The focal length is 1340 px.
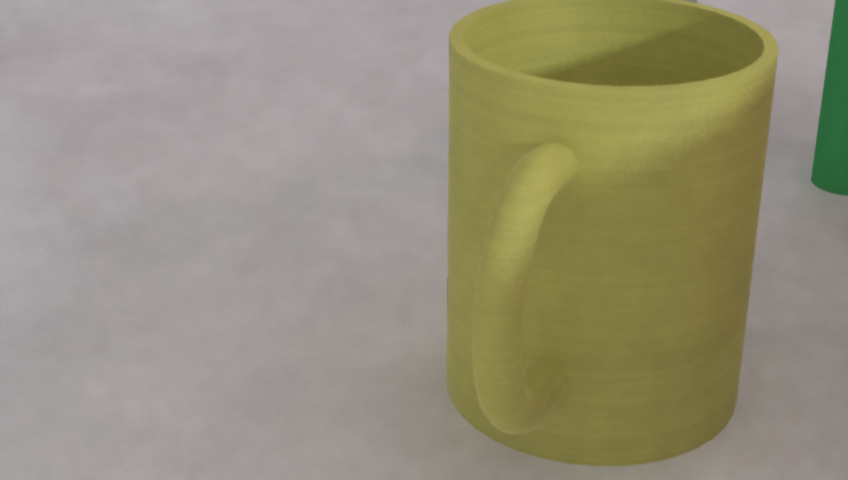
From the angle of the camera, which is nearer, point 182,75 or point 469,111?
point 469,111

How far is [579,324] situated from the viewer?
0.955 feet

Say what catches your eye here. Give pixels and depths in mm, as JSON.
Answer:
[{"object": "mug", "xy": [610, 225], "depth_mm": 280}]

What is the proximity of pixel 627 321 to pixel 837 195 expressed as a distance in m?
0.182

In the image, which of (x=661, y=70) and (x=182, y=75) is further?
(x=182, y=75)

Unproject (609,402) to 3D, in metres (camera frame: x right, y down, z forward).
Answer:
(0.041, 0.036, 0.299)

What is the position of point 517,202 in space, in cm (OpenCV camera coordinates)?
(1.8, -0.7, 25.6)

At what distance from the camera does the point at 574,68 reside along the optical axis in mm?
337

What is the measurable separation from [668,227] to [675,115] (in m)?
0.025

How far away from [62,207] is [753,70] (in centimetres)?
24.4

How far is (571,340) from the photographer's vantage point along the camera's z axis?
0.293m

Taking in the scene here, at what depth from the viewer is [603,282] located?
28.6 centimetres

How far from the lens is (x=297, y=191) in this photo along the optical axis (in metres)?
0.447

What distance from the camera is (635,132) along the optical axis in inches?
10.67

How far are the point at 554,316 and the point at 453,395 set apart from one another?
47 millimetres

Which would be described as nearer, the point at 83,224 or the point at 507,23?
the point at 507,23

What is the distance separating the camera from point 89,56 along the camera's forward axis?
1.890 feet

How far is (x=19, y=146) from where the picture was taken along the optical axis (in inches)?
19.01
